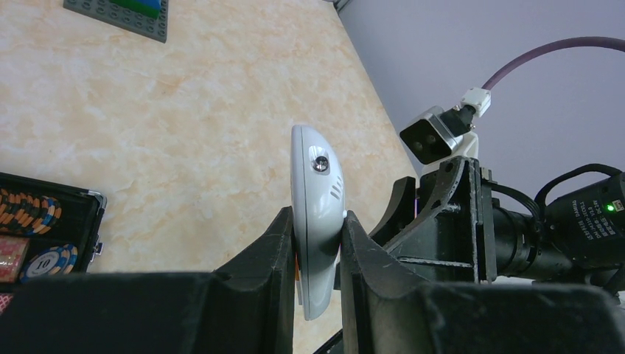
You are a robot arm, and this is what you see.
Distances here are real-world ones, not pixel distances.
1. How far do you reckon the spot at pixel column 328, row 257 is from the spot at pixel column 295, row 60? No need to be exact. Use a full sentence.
Measured point to point, the spot at pixel column 328, row 257 and the spot at pixel column 295, row 60 are 63 cm apart.
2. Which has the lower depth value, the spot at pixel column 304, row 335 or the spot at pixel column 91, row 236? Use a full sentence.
Of the spot at pixel column 304, row 335 and the spot at pixel column 91, row 236, the one in front from the camera's view is the spot at pixel column 91, row 236.
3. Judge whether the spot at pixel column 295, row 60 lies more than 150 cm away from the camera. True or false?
false
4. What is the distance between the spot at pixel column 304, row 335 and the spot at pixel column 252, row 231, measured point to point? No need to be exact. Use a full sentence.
The spot at pixel column 304, row 335 and the spot at pixel column 252, row 231 are 17 cm apart.
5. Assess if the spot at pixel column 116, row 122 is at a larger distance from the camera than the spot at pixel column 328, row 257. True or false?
true
